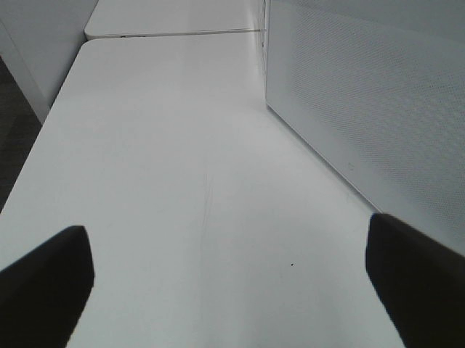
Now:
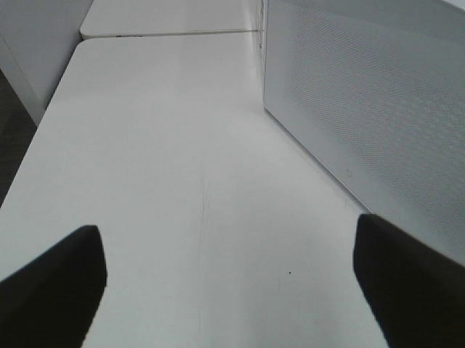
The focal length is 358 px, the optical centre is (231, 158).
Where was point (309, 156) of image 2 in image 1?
[313, 153]
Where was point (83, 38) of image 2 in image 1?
[88, 38]
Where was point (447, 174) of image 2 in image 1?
[451, 166]
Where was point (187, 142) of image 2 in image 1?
[191, 139]
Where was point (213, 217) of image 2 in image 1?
[217, 212]
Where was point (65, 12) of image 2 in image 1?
[69, 13]
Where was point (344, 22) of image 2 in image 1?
[346, 17]
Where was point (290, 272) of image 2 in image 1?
[292, 265]
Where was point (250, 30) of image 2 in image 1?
[252, 30]
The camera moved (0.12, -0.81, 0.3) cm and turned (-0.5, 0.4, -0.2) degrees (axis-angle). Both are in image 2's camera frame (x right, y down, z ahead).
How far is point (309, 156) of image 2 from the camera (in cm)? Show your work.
Same point in image 1: (313, 153)
Lens distortion: small
With the camera's turn undone = (313, 153) rotated by (0.5, -0.4, 0.2) degrees = (310, 150)
Shift in y = 150 - 156 = -6 px, too small to triangulate
Depth by eye ≈ 48.6 cm
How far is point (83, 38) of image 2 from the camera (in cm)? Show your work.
Same point in image 1: (88, 38)
Lens distortion: small
With the camera's turn undone = (88, 38) rotated by (0.5, -0.4, 0.2) degrees = (85, 34)
Shift in y = 34 - 38 = -4 px, too small to triangulate
Depth by eye ≈ 72.0 cm
